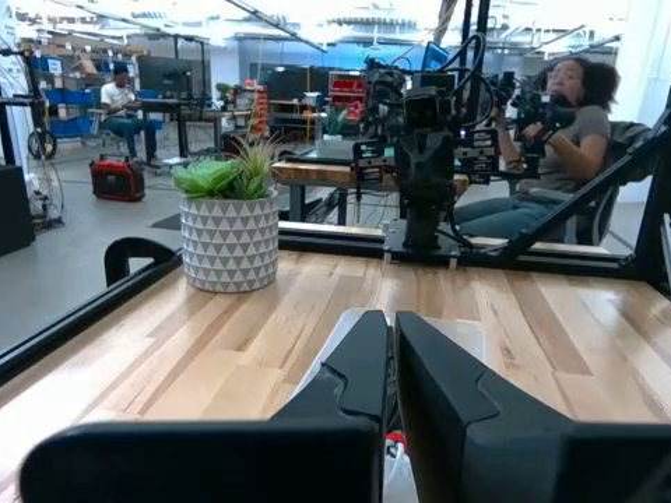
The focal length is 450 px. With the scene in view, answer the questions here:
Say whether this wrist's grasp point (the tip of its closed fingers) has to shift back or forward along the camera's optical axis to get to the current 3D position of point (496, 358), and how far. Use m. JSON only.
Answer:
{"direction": "forward", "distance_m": 0.361}

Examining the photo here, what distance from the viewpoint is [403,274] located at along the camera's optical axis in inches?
27.23

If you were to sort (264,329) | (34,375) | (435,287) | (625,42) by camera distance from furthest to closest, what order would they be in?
(625,42)
(435,287)
(264,329)
(34,375)

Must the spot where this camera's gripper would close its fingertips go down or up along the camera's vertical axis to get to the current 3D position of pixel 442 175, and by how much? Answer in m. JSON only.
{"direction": "up", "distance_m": 0.135}

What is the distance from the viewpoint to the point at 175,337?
496 millimetres

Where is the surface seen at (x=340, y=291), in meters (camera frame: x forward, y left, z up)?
(0.624, -0.008, -0.055)

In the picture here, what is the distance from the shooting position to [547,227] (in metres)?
0.691

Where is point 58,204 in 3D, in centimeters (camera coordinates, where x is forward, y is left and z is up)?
(389.0, 231.4, 39.1)

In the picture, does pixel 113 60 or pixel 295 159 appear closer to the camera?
pixel 295 159

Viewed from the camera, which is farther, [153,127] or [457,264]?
[153,127]

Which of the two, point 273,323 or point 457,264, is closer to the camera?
point 273,323

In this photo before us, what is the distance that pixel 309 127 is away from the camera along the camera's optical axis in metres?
4.675

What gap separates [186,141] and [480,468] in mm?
5420

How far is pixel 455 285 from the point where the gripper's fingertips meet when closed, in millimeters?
570

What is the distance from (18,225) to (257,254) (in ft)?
10.466

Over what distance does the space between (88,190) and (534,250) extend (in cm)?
488.7

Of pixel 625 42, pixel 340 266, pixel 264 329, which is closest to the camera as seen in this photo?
pixel 264 329

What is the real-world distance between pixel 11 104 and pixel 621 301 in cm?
417.2

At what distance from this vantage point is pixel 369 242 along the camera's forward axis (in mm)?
792

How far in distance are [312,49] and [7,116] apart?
2.751 metres

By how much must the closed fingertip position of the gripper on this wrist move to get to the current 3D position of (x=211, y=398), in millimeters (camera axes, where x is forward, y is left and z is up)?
(289, 123, -108)

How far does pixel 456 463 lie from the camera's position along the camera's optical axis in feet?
0.200

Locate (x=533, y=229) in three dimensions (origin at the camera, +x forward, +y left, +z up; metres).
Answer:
(0.699, -0.313, 0.034)

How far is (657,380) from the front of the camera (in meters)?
0.429

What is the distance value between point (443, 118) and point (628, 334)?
365mm

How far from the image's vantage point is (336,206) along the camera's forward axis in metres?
2.568

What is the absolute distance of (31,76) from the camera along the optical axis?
3.678 metres
